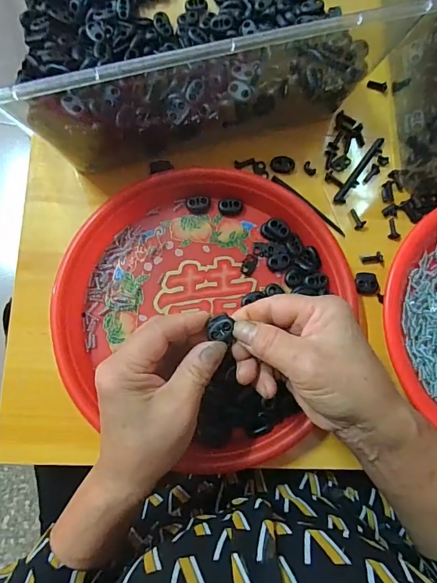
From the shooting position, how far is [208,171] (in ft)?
1.126

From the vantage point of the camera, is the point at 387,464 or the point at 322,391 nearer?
the point at 322,391

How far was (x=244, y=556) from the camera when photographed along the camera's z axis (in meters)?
0.217

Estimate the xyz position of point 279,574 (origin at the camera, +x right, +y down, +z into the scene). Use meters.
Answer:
(0.031, 0.146, 0.208)

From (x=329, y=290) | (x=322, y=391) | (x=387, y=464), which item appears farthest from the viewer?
(x=329, y=290)

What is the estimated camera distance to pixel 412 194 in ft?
1.214

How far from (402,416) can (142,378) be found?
157mm

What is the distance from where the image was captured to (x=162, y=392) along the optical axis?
0.248 meters

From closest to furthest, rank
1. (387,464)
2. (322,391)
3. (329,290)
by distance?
(322,391), (387,464), (329,290)

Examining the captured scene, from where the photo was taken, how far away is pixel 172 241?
0.352 meters

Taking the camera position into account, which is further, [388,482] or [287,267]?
[287,267]

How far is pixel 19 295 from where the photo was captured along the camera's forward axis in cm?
33.9

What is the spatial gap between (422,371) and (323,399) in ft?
0.490

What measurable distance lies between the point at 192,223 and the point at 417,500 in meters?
0.267

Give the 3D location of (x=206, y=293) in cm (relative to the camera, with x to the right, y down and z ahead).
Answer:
(-1.1, 0.2, 34.7)

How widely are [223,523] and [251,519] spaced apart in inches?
0.71

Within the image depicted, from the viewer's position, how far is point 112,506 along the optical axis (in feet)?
0.796

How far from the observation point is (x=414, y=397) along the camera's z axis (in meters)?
0.327

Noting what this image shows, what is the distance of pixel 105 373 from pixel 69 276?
0.112 metres

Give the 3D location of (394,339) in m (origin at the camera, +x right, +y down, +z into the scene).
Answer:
(0.146, 0.040, 0.333)

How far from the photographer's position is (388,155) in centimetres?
37.4

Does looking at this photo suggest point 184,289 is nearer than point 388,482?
No
